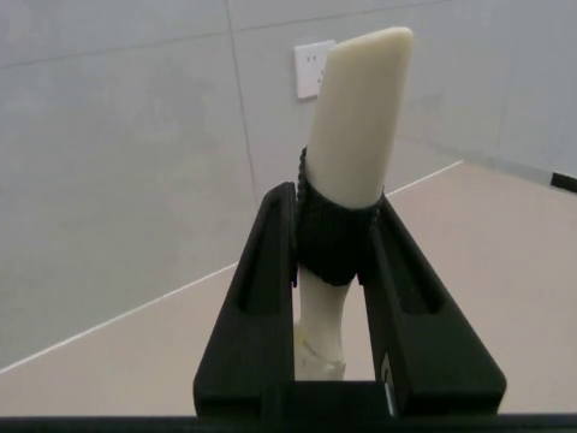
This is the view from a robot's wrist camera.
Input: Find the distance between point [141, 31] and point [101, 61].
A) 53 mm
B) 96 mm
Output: A) 53 mm
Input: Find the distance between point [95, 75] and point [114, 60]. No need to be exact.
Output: 25 mm
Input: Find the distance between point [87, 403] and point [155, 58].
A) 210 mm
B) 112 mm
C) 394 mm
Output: C) 394 mm
